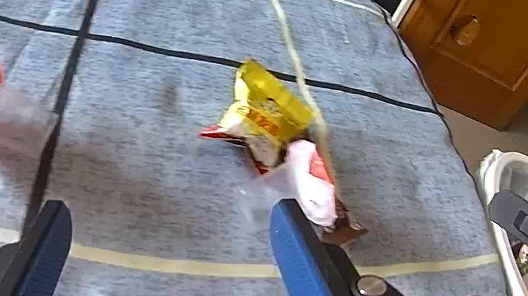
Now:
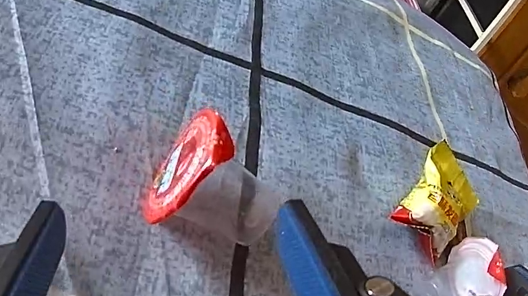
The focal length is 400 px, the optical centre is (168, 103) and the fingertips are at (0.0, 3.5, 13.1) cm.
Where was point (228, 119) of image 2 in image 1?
[45, 73]
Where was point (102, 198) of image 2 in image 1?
out of view
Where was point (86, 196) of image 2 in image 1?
out of view
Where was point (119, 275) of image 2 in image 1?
out of view
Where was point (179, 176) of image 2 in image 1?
out of view
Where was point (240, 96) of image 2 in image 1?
[61, 56]
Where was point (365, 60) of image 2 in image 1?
[208, 14]
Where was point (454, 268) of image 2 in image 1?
[283, 177]
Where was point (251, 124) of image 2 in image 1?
[65, 75]
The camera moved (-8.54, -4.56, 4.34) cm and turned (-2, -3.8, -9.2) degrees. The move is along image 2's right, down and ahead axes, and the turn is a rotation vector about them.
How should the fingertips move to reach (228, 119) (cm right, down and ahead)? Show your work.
In image 1: (45, 73)
Lens distortion: small
Corrected for the turn = (45, 73) rotated by (2, 3.8, 9.2) degrees = (80, 43)
Parallax in x = 80 - 228 = -148 px
Pixels from centre = 80 - 168 = -88 px
Depth = (focal length · move right - pixels from centre · move ahead) / parallax = (400 · (-8.54) - (-88) · 4.34) / (-148) = (-3416 - (-381.92)) / (-148) = -3034.08 / (-148) = 20.5 cm
Right of the camera = (x - centre x) · depth / focal length = (228 - 168) · 20.5 / 400 = 3.1 cm
Down from the camera = (y - centre y) · depth / focal length = (119 - 103) · 20.5 / 400 = 0.8 cm
From the fingertips = (right, down, depth) - fingertips = (3.1, 0.8, 20.5) - (0.0, 3.5, 13.1) = (3.1, -2.7, 7.4) cm
Between the fingers? no
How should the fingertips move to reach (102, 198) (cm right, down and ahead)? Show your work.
In image 1: out of view, so can't triangulate
Depth by eye ≈ 15.4 cm
Right of the camera ≈ -2.6 cm
Down from the camera ≈ 3.8 cm
From the fingertips = (right, down, depth) - fingertips = (-2.6, 3.8, 15.4) - (0.0, 3.5, 13.1) = (-2.6, 0.3, 2.3) cm
Between the fingers? no
